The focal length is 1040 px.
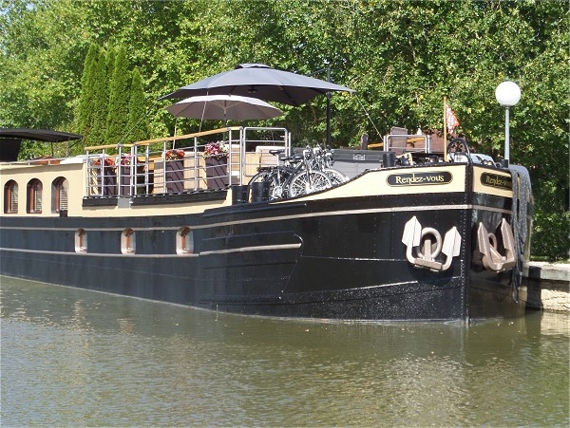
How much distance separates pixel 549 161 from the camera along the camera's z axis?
2342 centimetres

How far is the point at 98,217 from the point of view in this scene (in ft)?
64.2

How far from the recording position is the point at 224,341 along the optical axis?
43.4ft

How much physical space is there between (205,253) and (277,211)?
208cm

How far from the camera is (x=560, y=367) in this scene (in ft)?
37.8

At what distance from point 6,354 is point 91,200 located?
7490 mm

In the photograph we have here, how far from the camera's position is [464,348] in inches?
492

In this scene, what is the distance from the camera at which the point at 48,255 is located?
21.3 m

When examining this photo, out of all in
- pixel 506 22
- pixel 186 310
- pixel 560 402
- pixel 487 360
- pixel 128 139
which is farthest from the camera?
pixel 128 139

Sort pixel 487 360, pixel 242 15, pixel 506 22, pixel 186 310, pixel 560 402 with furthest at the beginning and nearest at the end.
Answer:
pixel 242 15 > pixel 506 22 > pixel 186 310 > pixel 487 360 > pixel 560 402

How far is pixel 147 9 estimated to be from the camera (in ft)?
124

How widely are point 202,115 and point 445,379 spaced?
9.51 meters

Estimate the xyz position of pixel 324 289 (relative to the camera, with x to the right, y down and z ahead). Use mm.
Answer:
(548, 1057, 14406)

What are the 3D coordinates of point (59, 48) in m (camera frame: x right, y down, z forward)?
(-9.03, -6.62, 41.47)

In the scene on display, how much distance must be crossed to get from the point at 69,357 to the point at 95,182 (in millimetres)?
8350

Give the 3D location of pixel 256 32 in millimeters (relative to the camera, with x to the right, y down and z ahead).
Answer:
(-764, -4785, 27328)

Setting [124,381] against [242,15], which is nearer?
[124,381]

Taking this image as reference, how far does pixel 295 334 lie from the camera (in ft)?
44.6

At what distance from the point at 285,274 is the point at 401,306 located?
1782 mm

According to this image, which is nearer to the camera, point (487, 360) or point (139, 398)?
point (139, 398)

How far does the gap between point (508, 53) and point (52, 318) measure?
11654 mm

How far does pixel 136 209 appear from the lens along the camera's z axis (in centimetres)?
1833
